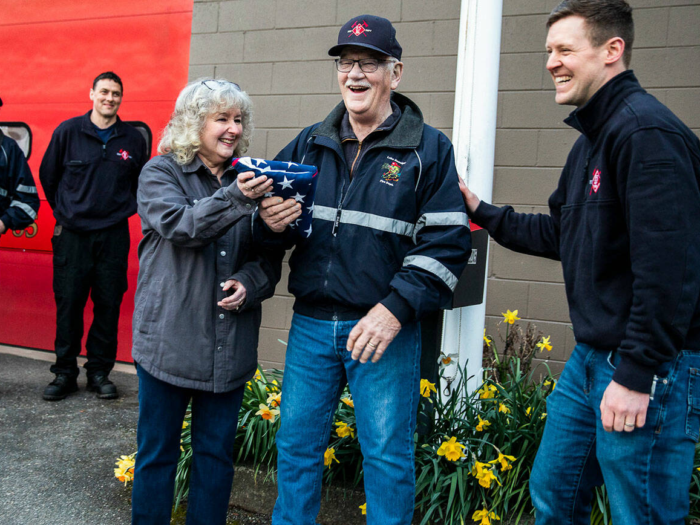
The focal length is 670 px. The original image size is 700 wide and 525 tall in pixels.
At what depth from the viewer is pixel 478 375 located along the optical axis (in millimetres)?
3326

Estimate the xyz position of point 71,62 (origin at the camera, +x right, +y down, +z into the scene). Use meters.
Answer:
(-2.50, -1.80, 5.93)

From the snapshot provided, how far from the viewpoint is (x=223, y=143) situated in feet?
8.60

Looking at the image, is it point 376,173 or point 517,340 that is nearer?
point 376,173

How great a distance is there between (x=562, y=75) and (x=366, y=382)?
1220mm

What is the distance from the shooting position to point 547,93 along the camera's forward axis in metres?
4.50

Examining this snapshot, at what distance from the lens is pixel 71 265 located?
192 inches

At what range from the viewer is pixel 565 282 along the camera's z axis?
86.4 inches

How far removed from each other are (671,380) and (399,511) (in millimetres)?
1017

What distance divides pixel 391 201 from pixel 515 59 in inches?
104

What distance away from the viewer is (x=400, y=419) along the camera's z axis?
2.38 metres

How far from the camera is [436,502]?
2901 mm

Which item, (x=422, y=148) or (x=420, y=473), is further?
(x=420, y=473)

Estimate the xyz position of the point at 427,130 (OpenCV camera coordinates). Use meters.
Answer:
(0.29, -0.50, 2.52)

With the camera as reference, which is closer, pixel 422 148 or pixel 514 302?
pixel 422 148

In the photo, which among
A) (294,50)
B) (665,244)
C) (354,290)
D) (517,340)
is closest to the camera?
(665,244)

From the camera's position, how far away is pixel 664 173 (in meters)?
1.80

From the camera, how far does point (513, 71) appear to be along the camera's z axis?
4.55 meters

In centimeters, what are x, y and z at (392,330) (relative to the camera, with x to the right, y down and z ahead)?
(15, 23, 228)

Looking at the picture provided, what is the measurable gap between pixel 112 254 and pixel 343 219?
10.2ft

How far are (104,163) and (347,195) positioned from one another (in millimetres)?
3160

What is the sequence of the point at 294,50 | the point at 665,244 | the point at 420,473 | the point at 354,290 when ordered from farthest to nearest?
the point at 294,50 → the point at 420,473 → the point at 354,290 → the point at 665,244

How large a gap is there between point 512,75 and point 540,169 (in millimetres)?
669
